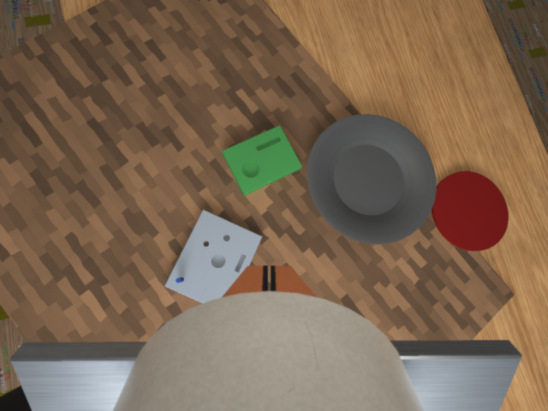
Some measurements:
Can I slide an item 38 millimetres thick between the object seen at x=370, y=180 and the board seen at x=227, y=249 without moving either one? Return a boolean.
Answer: true
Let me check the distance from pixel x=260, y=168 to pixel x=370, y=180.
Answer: approximately 121 millimetres
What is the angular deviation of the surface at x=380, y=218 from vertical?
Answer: approximately 62 deg
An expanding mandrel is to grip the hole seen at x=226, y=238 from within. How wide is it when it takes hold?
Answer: approximately 7 millimetres
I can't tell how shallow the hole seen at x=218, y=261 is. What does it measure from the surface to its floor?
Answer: approximately 5 millimetres
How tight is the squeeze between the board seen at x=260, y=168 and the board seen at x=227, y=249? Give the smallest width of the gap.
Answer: approximately 31 millimetres
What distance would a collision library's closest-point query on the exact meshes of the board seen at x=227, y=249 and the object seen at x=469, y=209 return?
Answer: approximately 191 millimetres
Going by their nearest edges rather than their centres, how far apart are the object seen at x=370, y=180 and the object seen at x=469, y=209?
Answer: approximately 12 millimetres
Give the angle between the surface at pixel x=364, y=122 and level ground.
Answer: approximately 15 deg
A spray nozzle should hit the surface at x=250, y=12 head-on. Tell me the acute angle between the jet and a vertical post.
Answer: approximately 0 deg
